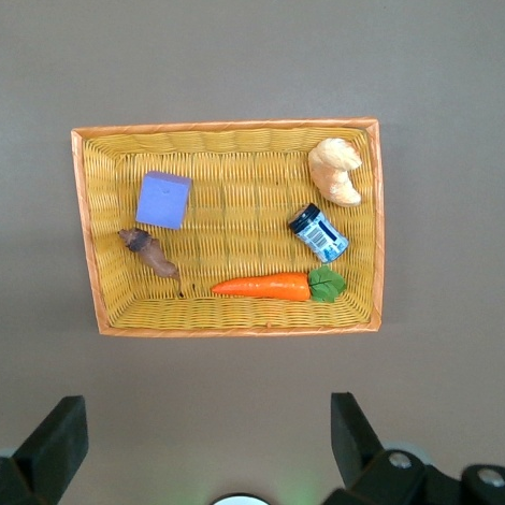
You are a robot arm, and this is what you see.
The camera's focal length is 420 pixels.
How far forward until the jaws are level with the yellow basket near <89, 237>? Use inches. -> 15.6 inches
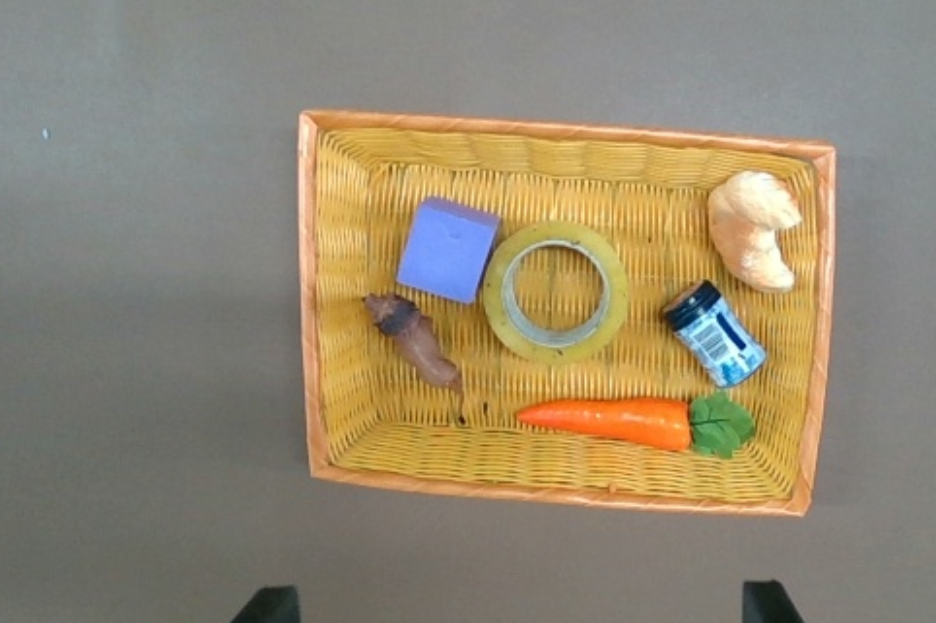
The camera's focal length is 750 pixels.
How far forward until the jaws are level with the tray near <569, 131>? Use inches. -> 15.6 inches
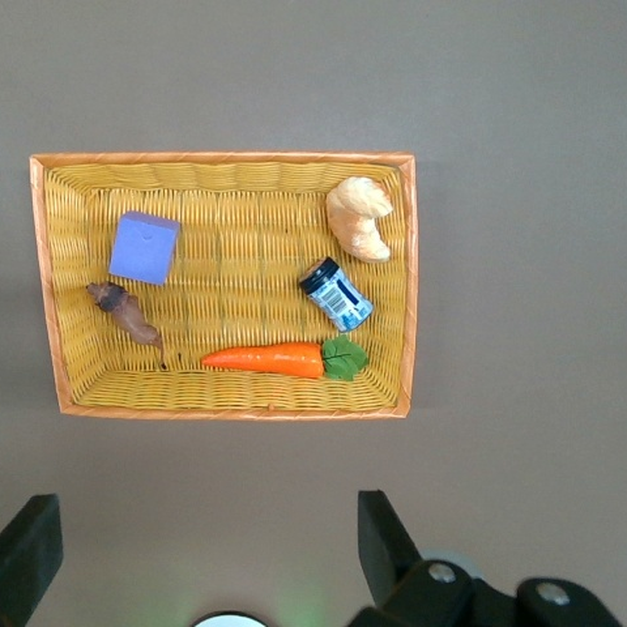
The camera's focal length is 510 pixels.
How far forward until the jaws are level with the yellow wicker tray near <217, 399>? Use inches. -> 16.1 inches
